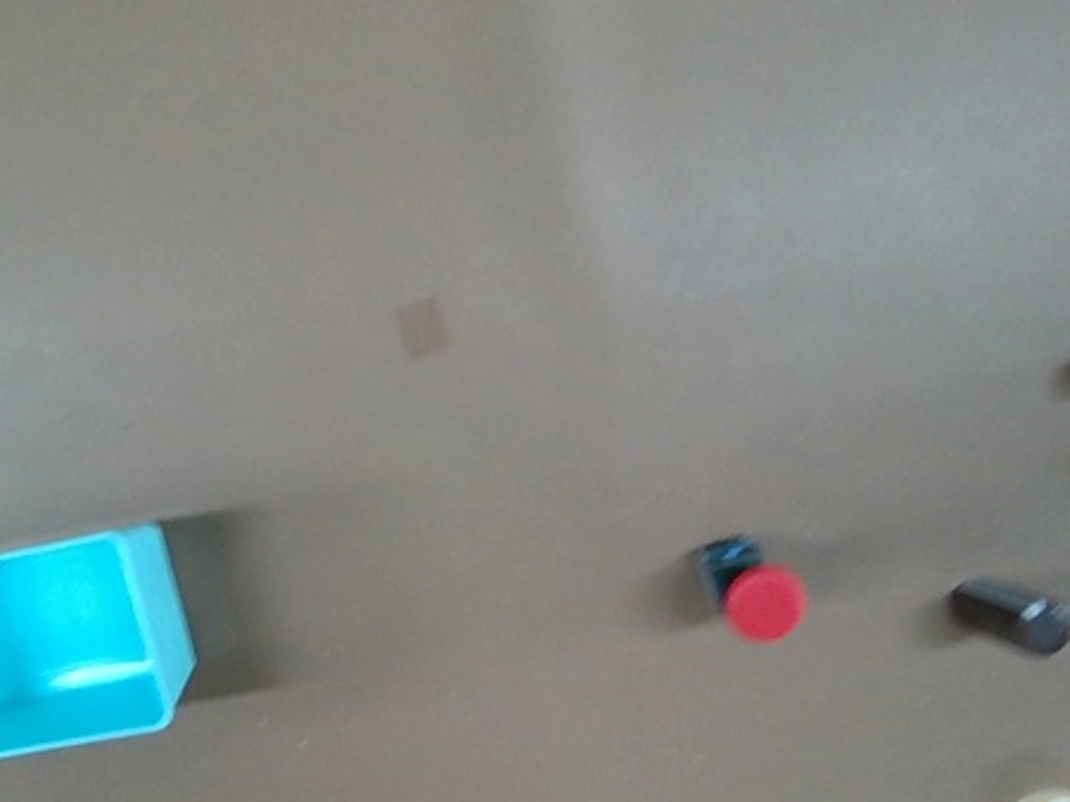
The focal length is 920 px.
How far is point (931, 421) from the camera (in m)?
0.50
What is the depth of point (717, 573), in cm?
48.4
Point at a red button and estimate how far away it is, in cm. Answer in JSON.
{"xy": [765, 599], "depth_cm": 44.8}
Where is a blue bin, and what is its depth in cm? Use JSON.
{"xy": [48, 646], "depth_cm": 55.1}
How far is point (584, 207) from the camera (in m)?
0.49
